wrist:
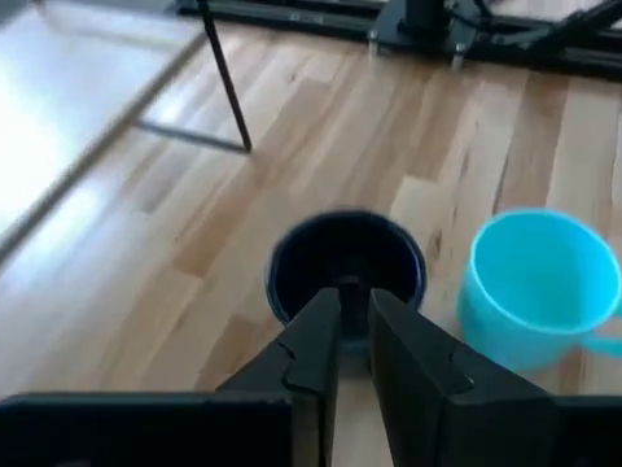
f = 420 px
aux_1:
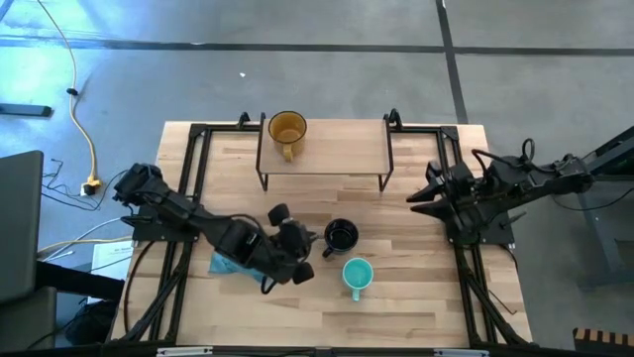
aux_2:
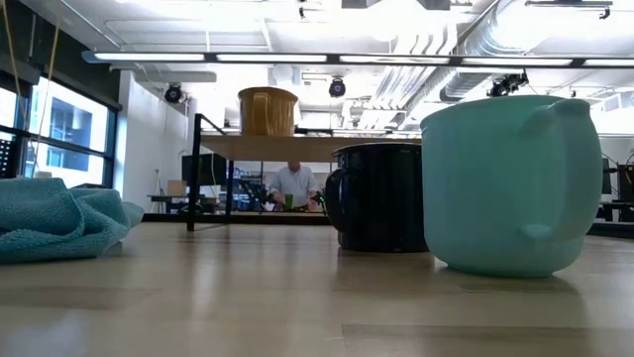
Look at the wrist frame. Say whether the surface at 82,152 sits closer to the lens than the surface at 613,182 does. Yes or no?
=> Yes
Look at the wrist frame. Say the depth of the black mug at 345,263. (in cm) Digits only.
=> 33.9
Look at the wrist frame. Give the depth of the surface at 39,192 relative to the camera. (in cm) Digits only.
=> 26.4
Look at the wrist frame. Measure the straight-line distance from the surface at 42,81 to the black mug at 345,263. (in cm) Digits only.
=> 28.1
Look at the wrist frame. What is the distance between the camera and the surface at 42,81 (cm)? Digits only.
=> 33.5
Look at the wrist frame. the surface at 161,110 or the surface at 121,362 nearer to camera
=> surface at 121,362
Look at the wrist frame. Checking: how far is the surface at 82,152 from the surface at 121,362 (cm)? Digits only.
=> 17.8
